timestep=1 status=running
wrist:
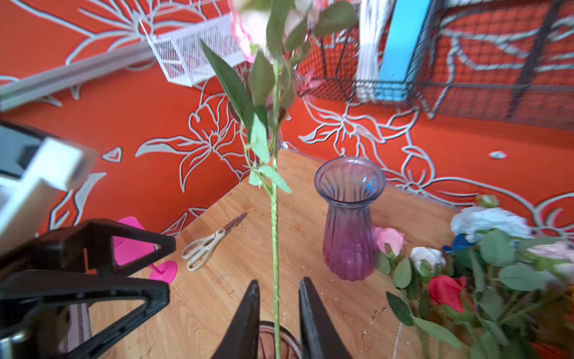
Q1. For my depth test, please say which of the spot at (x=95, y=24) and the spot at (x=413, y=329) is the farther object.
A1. the spot at (x=95, y=24)

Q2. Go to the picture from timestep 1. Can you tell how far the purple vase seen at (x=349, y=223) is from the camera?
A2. 31.8 cm

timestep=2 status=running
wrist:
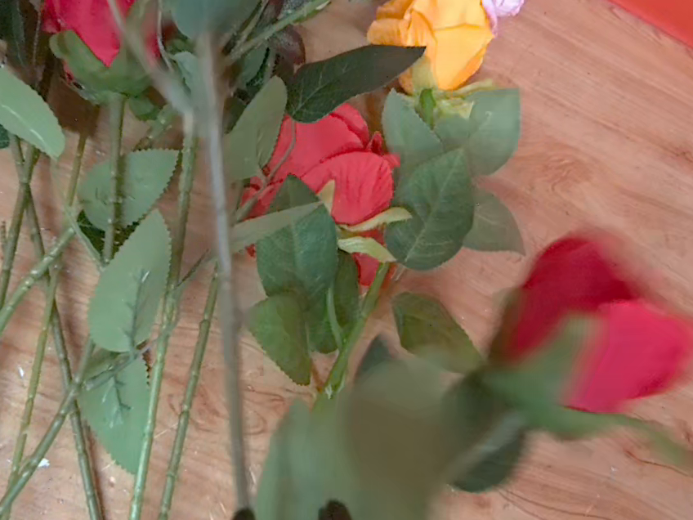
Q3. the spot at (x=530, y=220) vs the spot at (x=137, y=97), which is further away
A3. the spot at (x=530, y=220)

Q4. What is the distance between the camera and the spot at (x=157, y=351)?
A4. 24.7 cm

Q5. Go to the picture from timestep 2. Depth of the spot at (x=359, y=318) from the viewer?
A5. 27.1 cm

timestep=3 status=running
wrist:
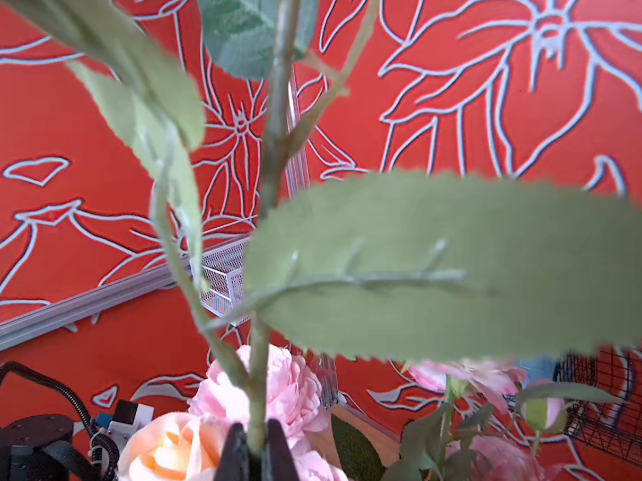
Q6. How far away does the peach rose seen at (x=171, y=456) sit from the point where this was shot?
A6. 15.1 cm

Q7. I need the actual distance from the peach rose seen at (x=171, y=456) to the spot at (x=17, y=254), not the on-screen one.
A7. 48.6 cm

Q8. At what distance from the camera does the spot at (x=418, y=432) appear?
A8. 20.7 cm

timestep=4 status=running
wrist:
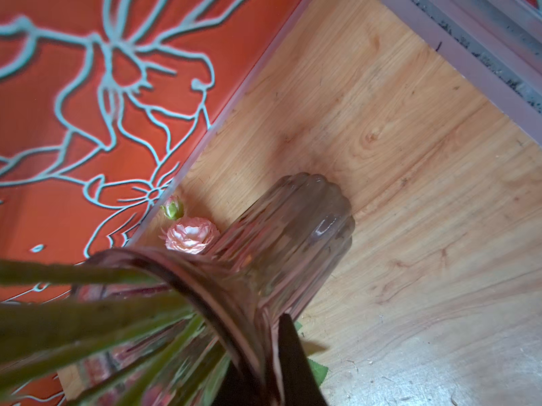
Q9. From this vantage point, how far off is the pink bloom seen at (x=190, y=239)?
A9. 30.5 cm

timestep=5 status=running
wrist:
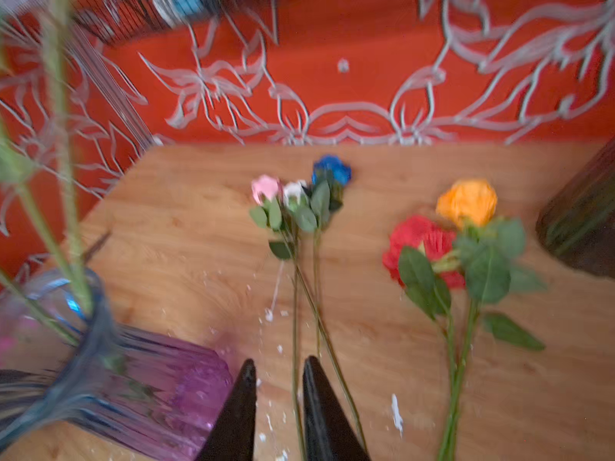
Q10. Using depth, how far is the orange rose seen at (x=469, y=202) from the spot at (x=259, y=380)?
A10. 33.7 cm

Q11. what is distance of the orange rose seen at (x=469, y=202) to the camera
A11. 35.5 cm

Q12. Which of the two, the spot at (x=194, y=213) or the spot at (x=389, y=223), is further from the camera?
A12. the spot at (x=194, y=213)

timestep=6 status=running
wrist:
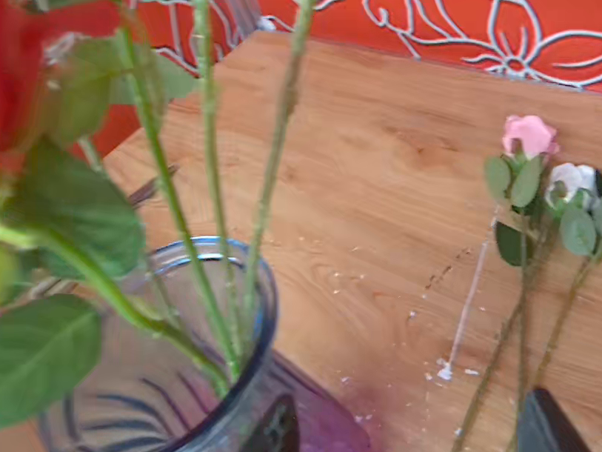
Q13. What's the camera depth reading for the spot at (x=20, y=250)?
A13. 14.7 cm

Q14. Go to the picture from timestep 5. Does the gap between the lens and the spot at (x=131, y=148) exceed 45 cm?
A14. yep

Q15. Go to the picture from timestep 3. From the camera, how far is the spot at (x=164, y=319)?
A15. 61.9 cm

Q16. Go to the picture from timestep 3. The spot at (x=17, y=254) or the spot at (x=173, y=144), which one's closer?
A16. the spot at (x=173, y=144)

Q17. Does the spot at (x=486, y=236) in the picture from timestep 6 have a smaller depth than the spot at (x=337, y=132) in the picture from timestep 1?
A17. yep

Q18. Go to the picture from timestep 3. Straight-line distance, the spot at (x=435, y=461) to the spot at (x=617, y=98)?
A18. 41.1 cm

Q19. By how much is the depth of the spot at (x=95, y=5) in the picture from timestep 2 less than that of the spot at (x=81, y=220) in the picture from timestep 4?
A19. 14.2 cm

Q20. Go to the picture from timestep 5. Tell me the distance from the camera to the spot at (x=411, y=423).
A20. 26.9 cm

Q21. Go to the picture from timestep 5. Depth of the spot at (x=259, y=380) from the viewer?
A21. 31.1 cm

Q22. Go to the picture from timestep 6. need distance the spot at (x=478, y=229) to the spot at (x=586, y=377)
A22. 16.0 cm

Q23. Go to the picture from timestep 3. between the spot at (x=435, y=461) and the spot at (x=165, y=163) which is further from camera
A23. the spot at (x=435, y=461)

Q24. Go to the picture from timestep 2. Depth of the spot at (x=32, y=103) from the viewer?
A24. 20.0 cm

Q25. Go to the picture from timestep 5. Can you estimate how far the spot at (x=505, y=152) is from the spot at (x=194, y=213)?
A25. 56.2 cm

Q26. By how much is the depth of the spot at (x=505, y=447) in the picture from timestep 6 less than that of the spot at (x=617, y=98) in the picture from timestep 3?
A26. 6.8 cm

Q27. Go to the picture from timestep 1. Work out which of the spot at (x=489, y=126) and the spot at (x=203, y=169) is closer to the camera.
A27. the spot at (x=489, y=126)

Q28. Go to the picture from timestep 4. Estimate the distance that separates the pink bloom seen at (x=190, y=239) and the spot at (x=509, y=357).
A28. 34.0 cm

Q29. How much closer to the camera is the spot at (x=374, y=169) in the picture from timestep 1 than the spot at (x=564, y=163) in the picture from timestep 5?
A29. 11.6 cm

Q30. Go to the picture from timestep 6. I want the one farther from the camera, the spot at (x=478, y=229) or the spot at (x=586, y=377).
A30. the spot at (x=478, y=229)

